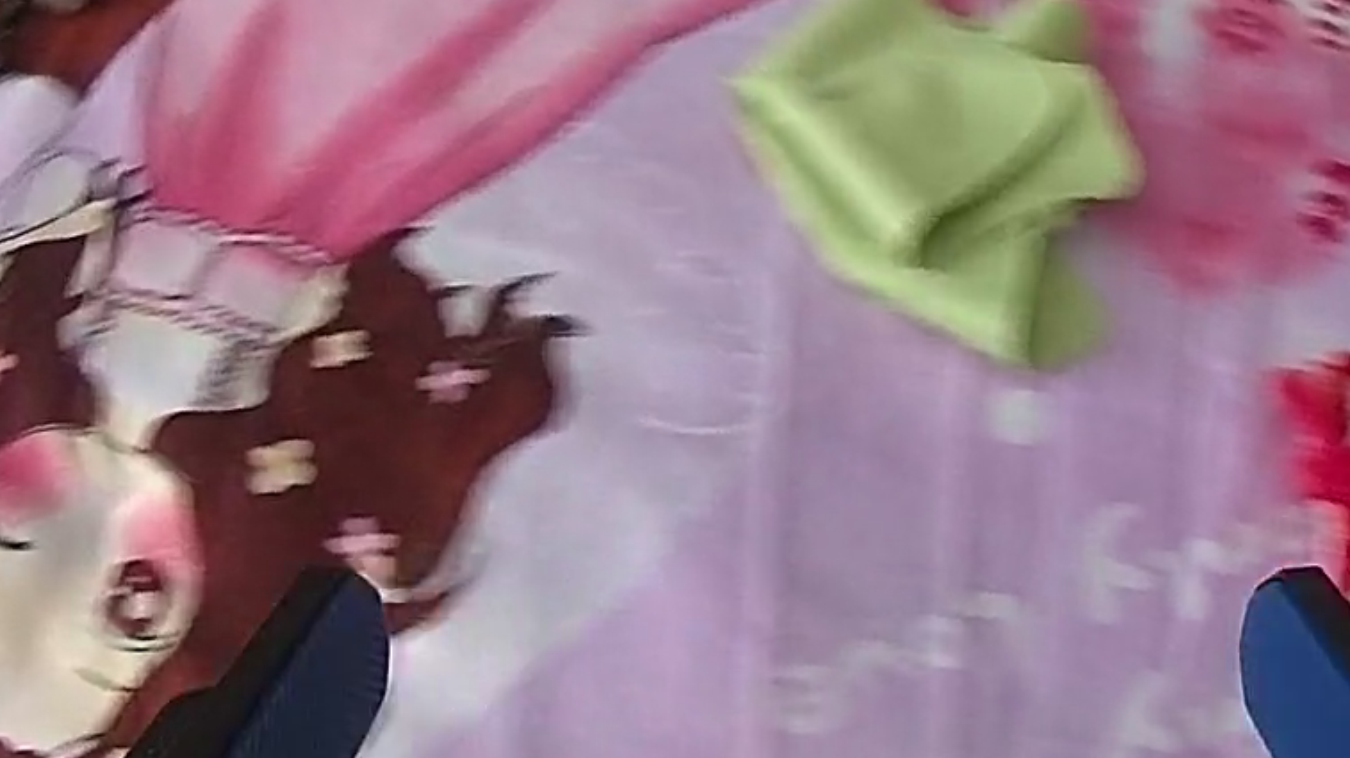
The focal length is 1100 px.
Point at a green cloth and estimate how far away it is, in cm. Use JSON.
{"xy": [924, 147], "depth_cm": 24.8}
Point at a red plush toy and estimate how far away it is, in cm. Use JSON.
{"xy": [1341, 428], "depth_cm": 21.9}
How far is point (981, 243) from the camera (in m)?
0.242
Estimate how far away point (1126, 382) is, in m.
0.244
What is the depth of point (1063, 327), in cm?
24.9
